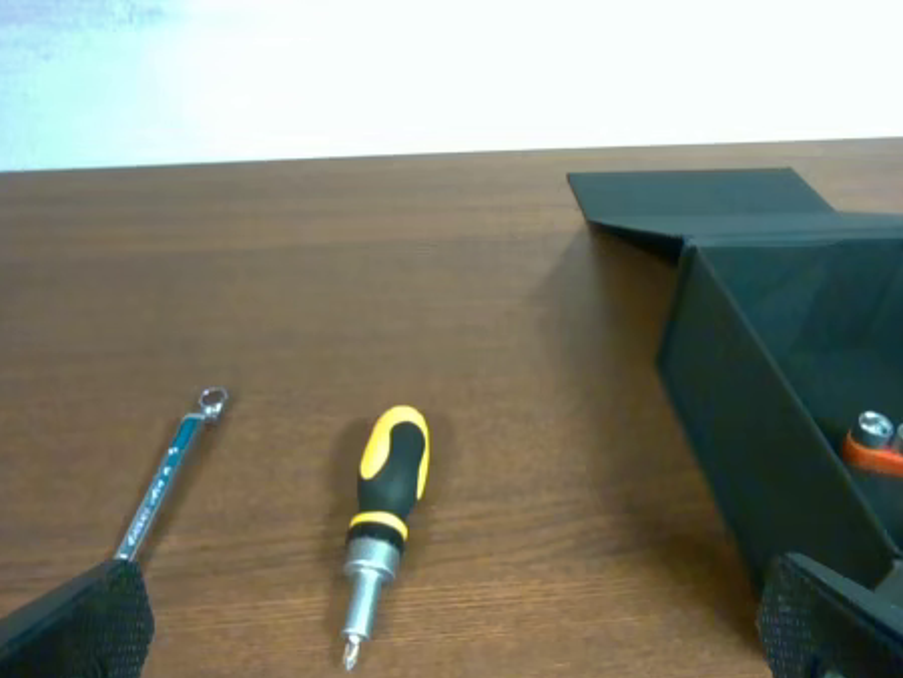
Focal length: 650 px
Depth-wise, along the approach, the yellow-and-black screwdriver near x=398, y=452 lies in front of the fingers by 17.1 cm.
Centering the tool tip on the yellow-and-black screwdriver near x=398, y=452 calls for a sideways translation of 2.6 cm to the left.
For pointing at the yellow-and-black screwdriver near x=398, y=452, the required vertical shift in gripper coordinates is down.
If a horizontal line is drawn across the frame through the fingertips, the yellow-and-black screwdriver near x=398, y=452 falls above it.
